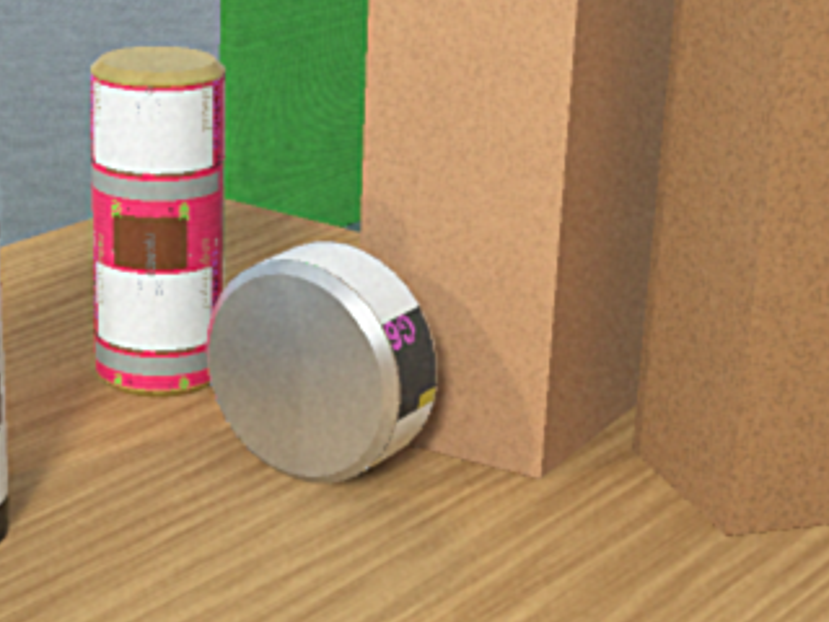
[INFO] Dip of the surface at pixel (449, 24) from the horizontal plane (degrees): 90
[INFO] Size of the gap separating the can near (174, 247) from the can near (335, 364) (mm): 40
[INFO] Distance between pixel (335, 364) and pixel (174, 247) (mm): 110
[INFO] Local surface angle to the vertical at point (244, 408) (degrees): 0
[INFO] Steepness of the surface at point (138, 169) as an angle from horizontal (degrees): 90
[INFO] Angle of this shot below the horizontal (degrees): 19
